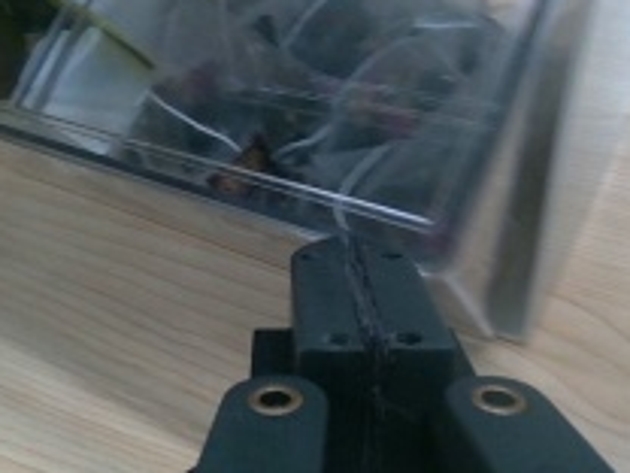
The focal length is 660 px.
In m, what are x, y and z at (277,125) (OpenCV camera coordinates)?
(-0.010, -0.030, 0.180)

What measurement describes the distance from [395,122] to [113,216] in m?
0.147

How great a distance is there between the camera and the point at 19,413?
20.9 cm

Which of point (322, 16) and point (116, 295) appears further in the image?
point (116, 295)

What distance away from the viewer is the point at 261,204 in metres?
0.146

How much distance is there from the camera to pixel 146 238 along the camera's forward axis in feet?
0.853

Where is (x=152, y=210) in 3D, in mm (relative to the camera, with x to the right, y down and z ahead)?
(-67, -11, 270)

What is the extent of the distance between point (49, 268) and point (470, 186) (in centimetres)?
18.8

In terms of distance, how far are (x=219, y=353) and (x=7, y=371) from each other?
7.6 cm

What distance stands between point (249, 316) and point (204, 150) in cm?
7.0

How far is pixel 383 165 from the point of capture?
0.549ft

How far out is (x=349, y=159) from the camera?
0.559ft

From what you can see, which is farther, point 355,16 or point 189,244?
point 189,244

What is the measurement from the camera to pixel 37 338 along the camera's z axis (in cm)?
23.2

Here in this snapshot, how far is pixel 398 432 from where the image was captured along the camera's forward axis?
80 millimetres

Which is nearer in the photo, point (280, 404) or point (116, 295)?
point (280, 404)

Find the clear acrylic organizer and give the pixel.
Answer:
(540, 180)

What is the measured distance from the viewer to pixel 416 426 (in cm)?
8.0
